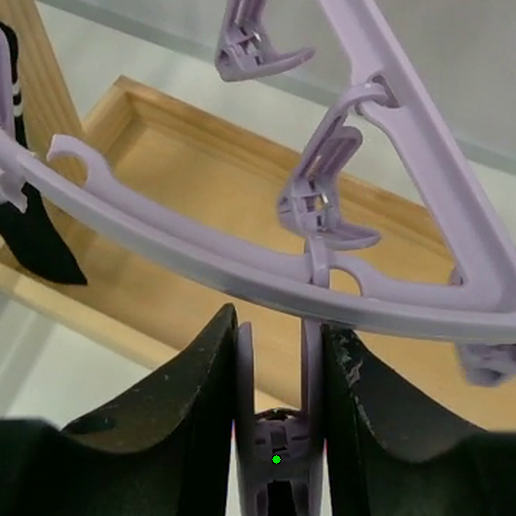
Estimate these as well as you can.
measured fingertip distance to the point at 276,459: 1.6 inches.
